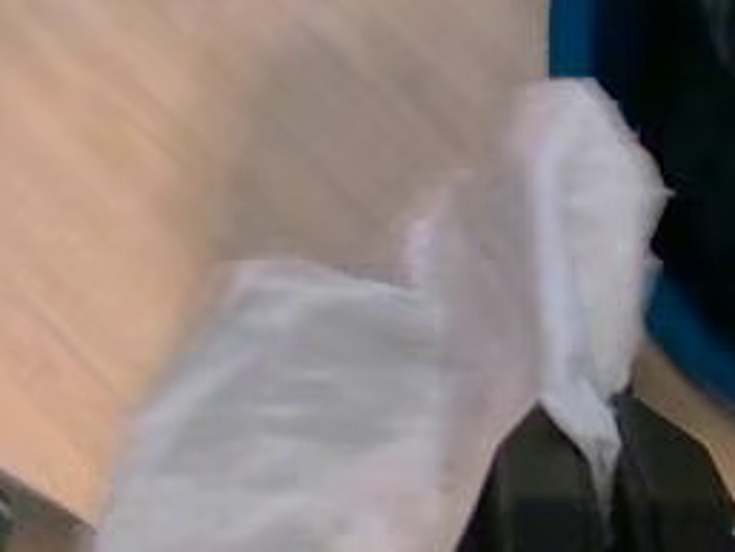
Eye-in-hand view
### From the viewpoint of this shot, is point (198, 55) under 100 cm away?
Yep

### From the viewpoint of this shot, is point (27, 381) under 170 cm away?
Yep

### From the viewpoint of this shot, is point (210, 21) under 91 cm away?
Yep

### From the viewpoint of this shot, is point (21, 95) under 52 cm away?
Nope

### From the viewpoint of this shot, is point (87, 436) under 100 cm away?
Yep

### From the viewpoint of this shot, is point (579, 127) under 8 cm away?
Nope

